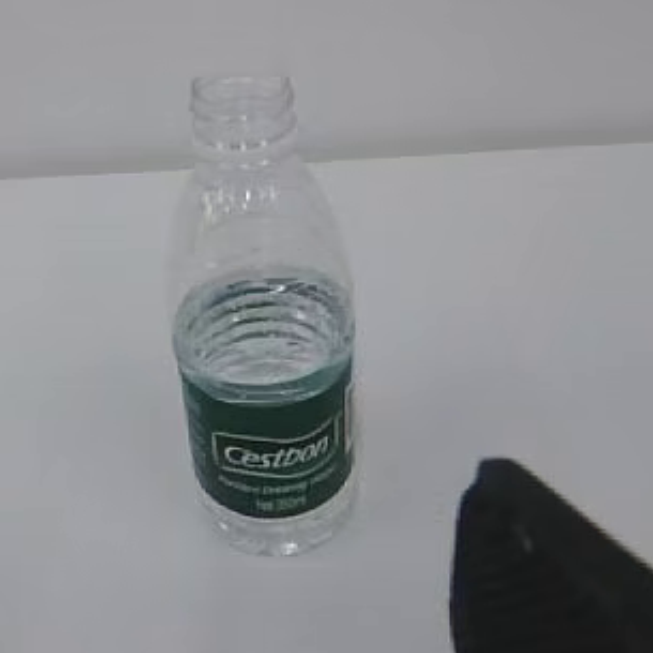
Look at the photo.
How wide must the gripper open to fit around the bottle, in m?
0.059 m
